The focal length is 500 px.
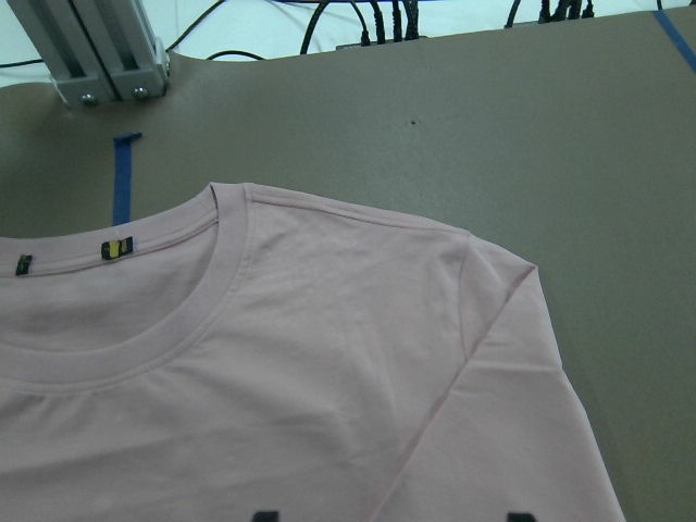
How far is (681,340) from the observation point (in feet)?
0.861

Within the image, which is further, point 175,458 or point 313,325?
point 313,325

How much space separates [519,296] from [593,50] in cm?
21.7

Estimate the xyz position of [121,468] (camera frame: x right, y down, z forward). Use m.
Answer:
(-0.105, 0.096, 0.230)

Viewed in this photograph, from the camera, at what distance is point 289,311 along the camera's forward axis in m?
0.268

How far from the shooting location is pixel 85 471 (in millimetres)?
229

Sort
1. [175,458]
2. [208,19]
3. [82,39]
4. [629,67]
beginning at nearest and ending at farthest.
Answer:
[175,458] < [82,39] < [629,67] < [208,19]

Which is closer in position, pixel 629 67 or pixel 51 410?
pixel 51 410

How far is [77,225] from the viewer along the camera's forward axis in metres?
0.292

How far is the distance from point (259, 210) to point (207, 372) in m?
0.099

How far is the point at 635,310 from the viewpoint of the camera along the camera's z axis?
0.271 meters

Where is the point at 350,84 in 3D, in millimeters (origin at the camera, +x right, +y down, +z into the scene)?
(1, -122, 350)

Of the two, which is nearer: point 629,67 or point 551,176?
point 551,176

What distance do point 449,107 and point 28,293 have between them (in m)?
0.278

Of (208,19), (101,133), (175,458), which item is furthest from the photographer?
(208,19)

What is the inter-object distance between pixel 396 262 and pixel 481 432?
98 millimetres

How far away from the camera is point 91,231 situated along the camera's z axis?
0.290 m

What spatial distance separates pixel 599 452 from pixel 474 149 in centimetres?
18.7

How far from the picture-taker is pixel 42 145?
0.320m

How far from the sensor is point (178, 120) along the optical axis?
1.087ft

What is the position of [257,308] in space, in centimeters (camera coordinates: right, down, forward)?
(-4.9, 2.6, 26.9)

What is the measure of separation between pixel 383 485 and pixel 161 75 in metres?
0.278

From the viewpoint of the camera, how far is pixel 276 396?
9.71 inches
